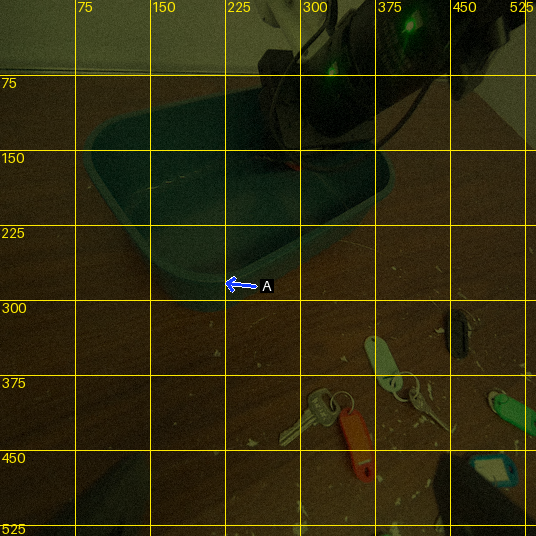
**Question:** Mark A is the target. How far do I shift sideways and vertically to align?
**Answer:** Left: 3.8 cm; up: 0.2 cm.

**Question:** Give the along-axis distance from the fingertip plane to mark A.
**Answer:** 11.5 cm.

